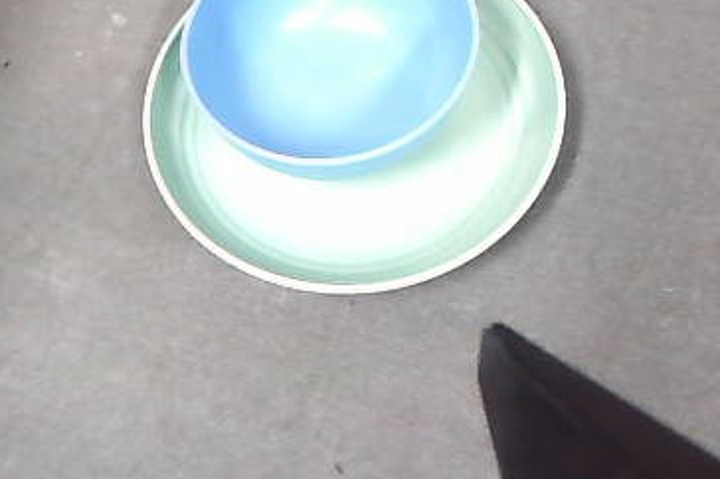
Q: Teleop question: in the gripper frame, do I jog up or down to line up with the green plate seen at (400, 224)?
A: down
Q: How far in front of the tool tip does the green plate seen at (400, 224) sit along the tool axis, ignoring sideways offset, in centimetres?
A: 27.1 cm
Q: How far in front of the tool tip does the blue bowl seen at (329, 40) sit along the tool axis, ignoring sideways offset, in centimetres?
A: 36.2 cm
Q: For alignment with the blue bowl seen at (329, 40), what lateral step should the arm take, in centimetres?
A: right 5.4 cm
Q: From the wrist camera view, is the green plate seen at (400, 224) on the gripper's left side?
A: no
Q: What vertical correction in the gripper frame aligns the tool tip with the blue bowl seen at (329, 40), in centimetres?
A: down 5.0 cm
